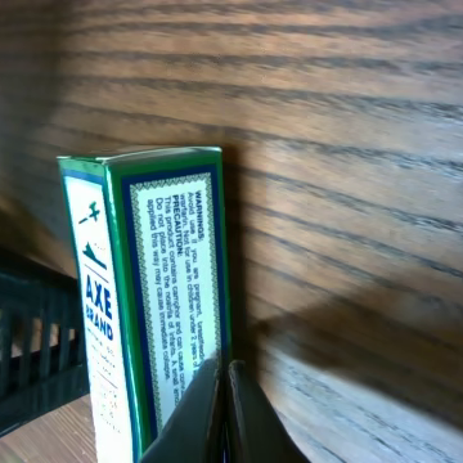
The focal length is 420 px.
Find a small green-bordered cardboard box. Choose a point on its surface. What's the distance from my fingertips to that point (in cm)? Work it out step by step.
Where the fingertips would meet: pixel (220, 383), depth ~ 9.5 cm
Small green-bordered cardboard box: pixel (143, 193), depth ~ 8.1 cm
Forward = object depth - fingertip depth = 8.1 - 9.5 = -1.4 cm
Right of the fingertips ~ -1.5 cm
Down from the fingertips ~ -4.2 cm
Distance = sqrt(forward**2 + right**2 + down**2) = sqrt((-1.4)**2 + (-1.5)**2 + (-4.2)**2) = 4.7 cm
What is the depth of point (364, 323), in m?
0.09
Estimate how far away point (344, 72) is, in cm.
7.6
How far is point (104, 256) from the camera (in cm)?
8.5
